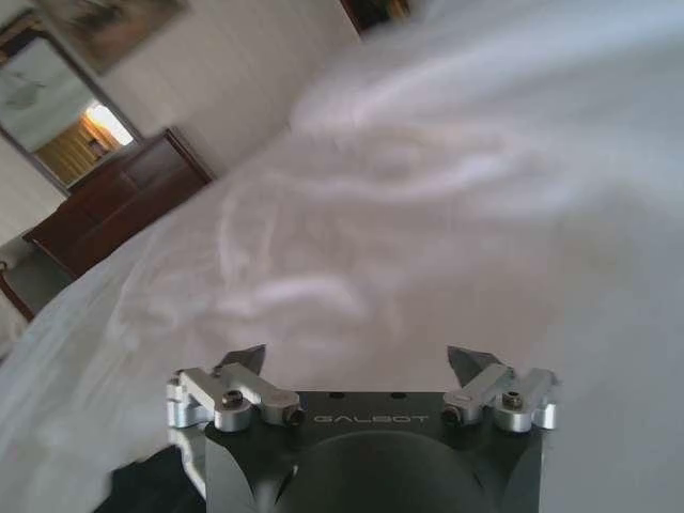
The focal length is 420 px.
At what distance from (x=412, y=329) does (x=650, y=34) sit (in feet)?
0.90

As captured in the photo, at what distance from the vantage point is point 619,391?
0.19 m

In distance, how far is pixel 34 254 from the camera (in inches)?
105.58

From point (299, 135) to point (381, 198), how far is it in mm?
794

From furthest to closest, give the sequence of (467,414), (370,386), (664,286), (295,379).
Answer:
(295,379)
(370,386)
(664,286)
(467,414)

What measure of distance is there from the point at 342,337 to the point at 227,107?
3134 millimetres

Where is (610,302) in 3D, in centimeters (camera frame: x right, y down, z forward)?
(15.0, 2.4, 22.9)

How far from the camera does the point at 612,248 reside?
0.26m

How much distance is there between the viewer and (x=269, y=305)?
0.46 metres

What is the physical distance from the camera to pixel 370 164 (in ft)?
2.13

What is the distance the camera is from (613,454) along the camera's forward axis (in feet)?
0.58

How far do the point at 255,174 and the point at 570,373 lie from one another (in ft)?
2.91

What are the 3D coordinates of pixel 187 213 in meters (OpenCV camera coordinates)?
(-0.425, -0.132, 1.184)

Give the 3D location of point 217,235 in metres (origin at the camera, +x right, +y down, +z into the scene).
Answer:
(-0.227, -0.045, 0.791)

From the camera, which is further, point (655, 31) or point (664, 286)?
point (655, 31)

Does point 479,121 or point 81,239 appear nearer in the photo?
point 479,121

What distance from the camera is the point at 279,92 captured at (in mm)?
3184

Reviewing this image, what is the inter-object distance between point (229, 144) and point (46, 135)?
1.22m

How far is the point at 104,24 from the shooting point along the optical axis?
2748 millimetres

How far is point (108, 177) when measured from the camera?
8.721 ft

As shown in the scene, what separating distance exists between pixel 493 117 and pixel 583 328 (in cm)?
23.6

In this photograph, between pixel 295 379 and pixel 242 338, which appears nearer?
pixel 295 379

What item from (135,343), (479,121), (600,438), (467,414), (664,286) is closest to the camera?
(467,414)
